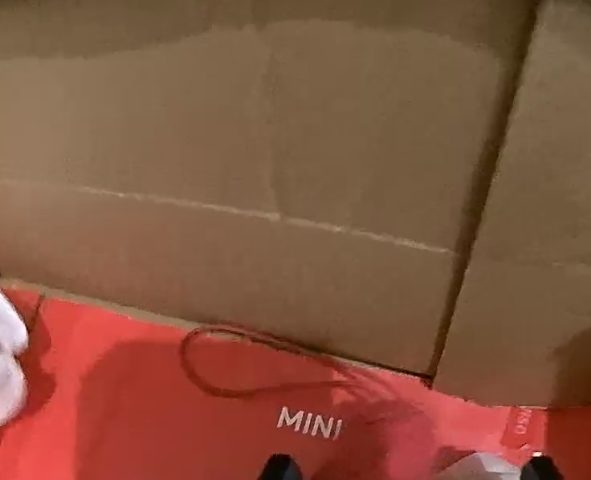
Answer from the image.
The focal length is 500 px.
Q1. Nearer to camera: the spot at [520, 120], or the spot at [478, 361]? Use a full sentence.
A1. In this photo, of the spot at [520, 120] and the spot at [478, 361], the one closer to the camera is the spot at [520, 120].

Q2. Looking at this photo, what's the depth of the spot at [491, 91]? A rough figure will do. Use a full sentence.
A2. From the viewpoint of this photo, the spot at [491, 91] is 8 centimetres away.

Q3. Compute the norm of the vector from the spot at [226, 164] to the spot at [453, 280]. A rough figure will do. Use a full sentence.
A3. The segment joining the spot at [226, 164] and the spot at [453, 280] has a length of 6 centimetres.

